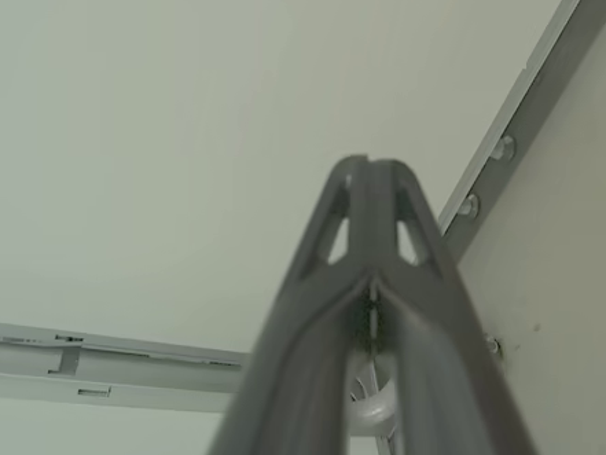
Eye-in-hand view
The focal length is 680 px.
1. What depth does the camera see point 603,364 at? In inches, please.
Depth: 26.3 in.
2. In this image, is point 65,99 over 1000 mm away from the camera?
Nope
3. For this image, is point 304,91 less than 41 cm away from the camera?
Nope
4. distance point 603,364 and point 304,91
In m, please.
They're about 0.410 m apart.
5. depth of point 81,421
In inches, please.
Roughly 31.9 in from the viewpoint.
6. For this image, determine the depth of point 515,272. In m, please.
Its depth is about 0.825 m.
